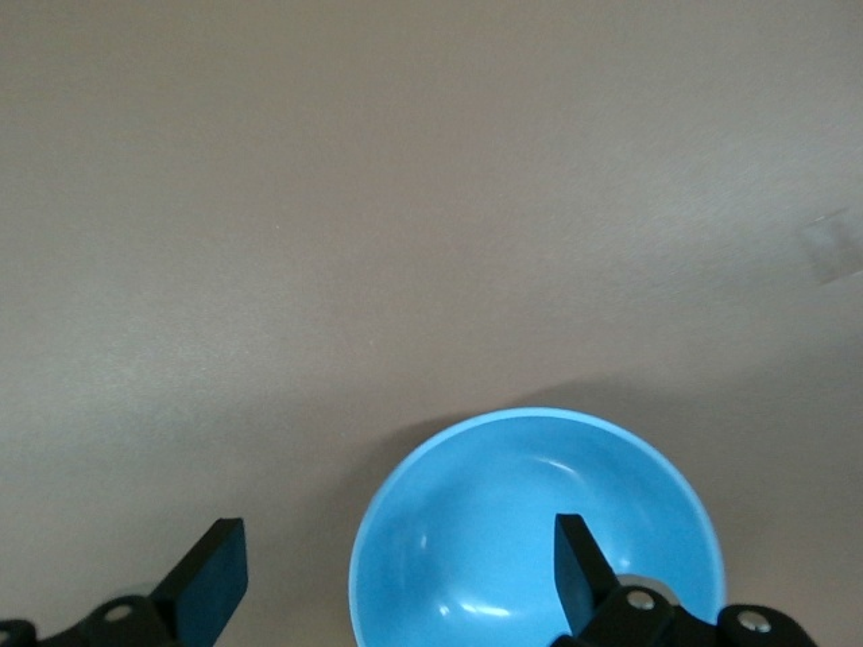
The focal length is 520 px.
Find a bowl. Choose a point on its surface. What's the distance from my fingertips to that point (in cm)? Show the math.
Where the fingertips would meet: at (402, 526), depth ≈ 16.4 cm
Bowl: at (513, 539), depth ≈ 23.0 cm
Ahead = object depth − fingertip depth = 23.0 − 16.4 = 6.6 cm
Right of the fingertips ≈ 4.4 cm
Down from the fingertips ≈ 3.1 cm
Distance = √(ahead² + right² + down²) = √(6.6² + 4.4² + 3.1²) = 8.5 cm
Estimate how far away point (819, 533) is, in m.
0.236
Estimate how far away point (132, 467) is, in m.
0.247
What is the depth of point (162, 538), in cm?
24.7
